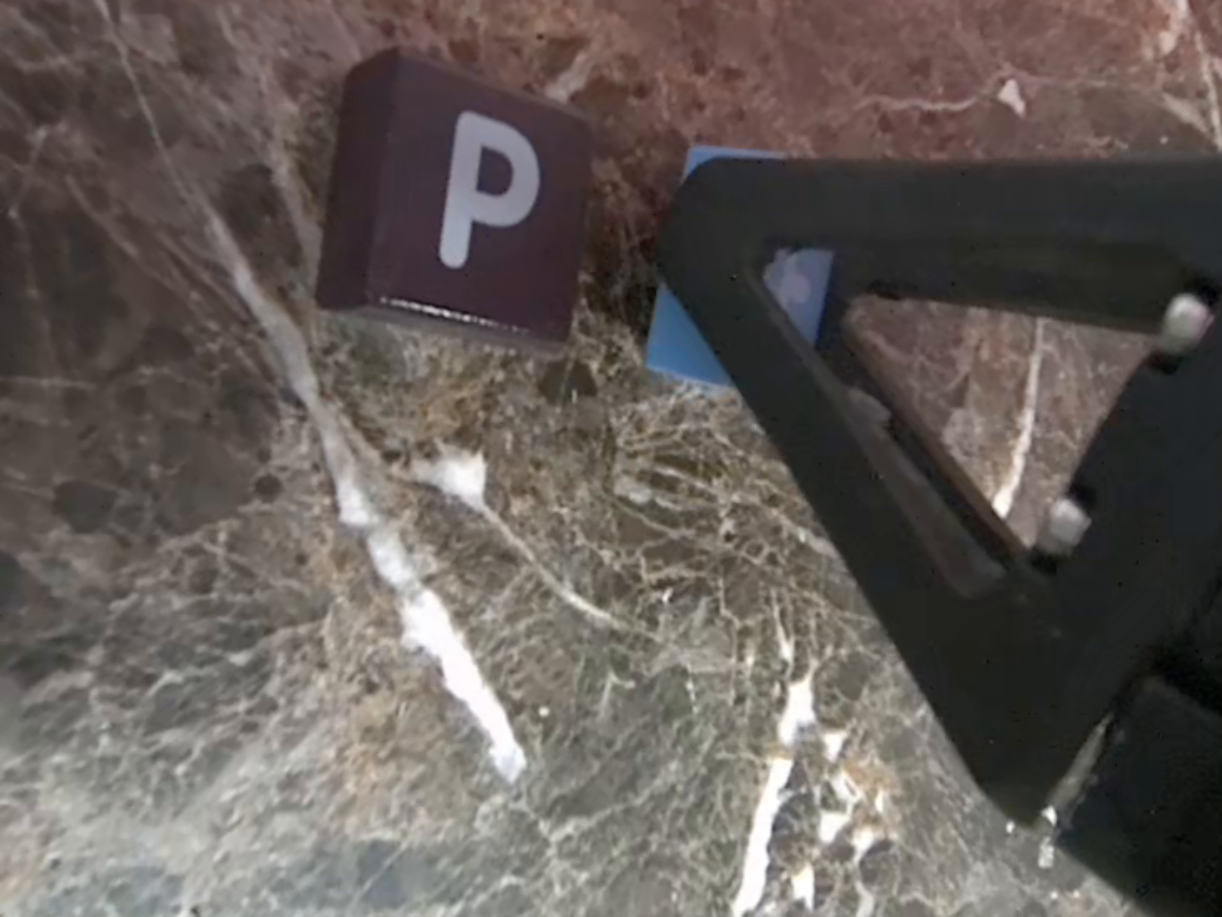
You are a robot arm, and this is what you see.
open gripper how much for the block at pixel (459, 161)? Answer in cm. Approximately 3.2 centimeters.
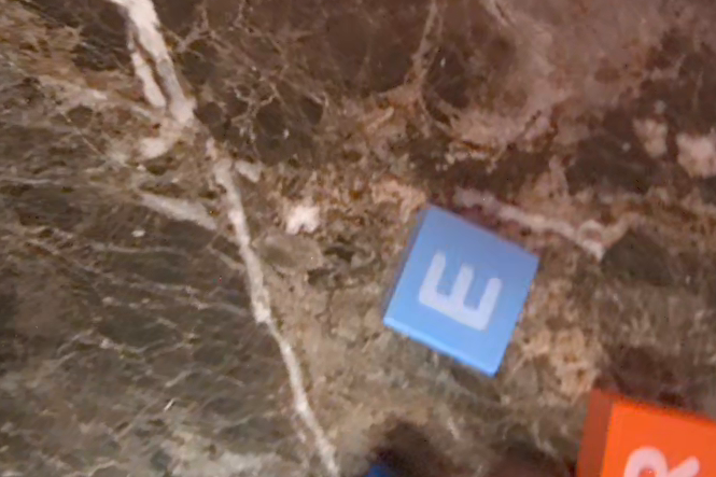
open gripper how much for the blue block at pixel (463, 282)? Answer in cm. Approximately 3.1 centimeters.
